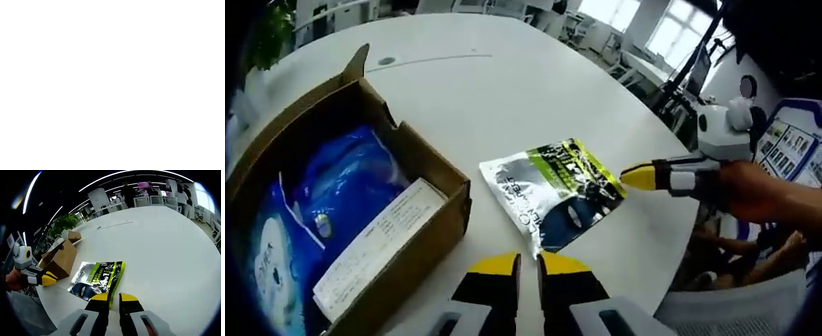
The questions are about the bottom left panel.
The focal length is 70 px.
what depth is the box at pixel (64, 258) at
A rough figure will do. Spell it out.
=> two hundred twenty-seven millimetres
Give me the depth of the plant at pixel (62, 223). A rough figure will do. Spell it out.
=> five hundred thirty-five millimetres
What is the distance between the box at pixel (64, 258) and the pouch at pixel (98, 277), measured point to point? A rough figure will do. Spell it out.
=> one hundred sixty-two millimetres
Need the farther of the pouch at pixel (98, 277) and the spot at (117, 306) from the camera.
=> the pouch at pixel (98, 277)
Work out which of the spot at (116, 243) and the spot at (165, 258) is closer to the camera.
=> the spot at (165, 258)
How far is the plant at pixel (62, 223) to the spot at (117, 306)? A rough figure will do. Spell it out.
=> eight hundred three millimetres
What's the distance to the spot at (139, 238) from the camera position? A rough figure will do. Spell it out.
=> two hundred thirty-eight millimetres
